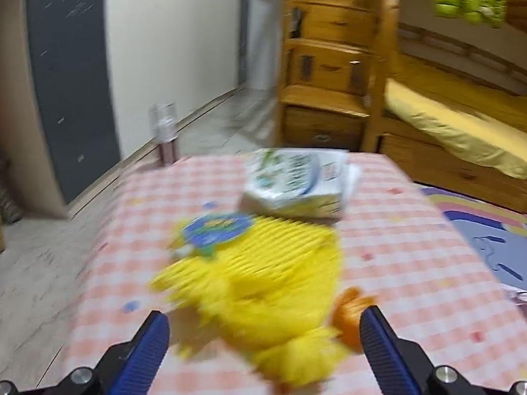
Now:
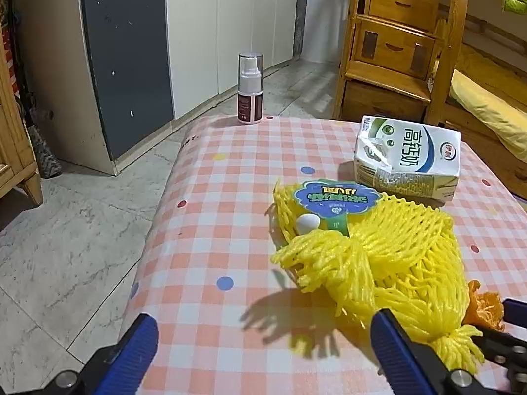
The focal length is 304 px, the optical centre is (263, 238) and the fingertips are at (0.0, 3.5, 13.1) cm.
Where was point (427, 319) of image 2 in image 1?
[279, 325]
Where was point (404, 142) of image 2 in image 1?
[292, 168]
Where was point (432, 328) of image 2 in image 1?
[284, 332]
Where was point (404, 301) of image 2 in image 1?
[262, 311]
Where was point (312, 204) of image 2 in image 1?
[192, 237]
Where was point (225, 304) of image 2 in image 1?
[130, 323]
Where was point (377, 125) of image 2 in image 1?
[267, 157]
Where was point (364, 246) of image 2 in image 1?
[225, 268]
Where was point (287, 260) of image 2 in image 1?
[155, 285]
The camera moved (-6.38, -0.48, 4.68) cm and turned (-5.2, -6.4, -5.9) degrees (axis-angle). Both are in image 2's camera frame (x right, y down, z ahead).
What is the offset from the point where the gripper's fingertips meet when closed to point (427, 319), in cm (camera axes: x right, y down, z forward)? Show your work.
Match in image 1: (279, 325)
Lens distortion: too large to triangulate
Depth by eye ≈ 14.6 cm
Right of the camera ≈ 9.0 cm
Down from the camera ≈ 4.5 cm
Offset = (right, down, depth) - fingertips = (9.0, 4.5, 14.6) - (0.0, 3.5, 13.1) = (9.0, 1.0, 1.5) cm
Between the fingers? no
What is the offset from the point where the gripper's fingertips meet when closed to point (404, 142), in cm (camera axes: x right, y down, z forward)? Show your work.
Match in image 1: (292, 168)
Lens distortion: too large to triangulate
Depth by eye ≈ 26.7 cm
Right of the camera ≈ 13.9 cm
Down from the camera ≈ -9.6 cm
Offset = (right, down, depth) - fingertips = (13.9, -9.6, 26.7) - (0.0, 3.5, 13.1) = (13.9, -13.1, 13.6) cm
Between the fingers? no
